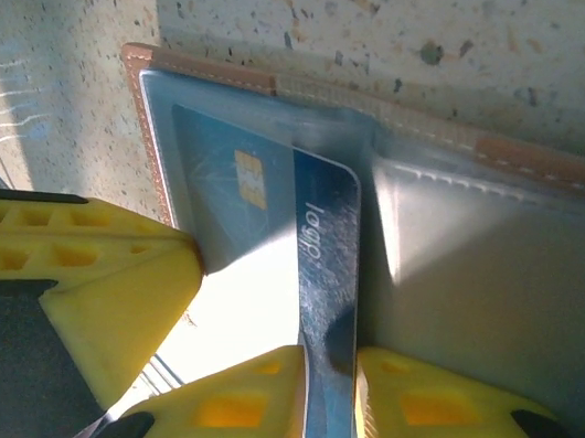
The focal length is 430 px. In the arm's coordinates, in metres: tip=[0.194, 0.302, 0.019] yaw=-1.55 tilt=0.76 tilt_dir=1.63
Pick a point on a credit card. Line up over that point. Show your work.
Credit card: at (327, 258)
Going straight down, the gripper lands at: (329, 366)
Error right in the image ≈ 0.001 m
Error up in the image ≈ 0.029 m
Image right, in the arm's axes = (cos(yaw), sin(yaw)) = (cos(-1.55), sin(-1.55)) = (0.021, -1.000)
Image up, in the arm's axes = (-sin(yaw), cos(yaw)) = (1.000, 0.021)
Move = error right × image right + error up × image up = 0.001 × (0.021, -1.000) + 0.029 × (1.000, 0.021) = (0.029, 0.000) m
Goal = tip + move = (0.194, 0.302) + (0.029, 0.000) = (0.223, 0.302) m
Distance to move = √(0.029² + 0.000²) = 0.029 m
Lined up already (within 0.02 m)? 0.029 ≥ 0.02, so no
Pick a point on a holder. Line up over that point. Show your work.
Holder: at (542, 163)
Going straight down, the gripper lands at: (329, 366)
Error right in the image ≈ 0.030 m
Error up in the image ≈ 0.052 m
Image right, in the arm's axes = (cos(yaw), sin(yaw)) = (cos(-1.55), sin(-1.55)) = (0.021, -1.000)
Image up, in the arm's axes = (-sin(yaw), cos(yaw)) = (1.000, 0.021)
Move = error right × image right + error up × image up = 0.030 × (0.021, -1.000) + 0.052 × (1.000, 0.021) = (0.053, -0.029) m
Goal = tip + move = (0.194, 0.302) + (0.053, -0.029) = (0.247, 0.273) m
Distance to move = √(0.053² + (-0.029)²) = 0.060 m
Lined up already (within 0.02 m)? 0.060 ≥ 0.02, so no
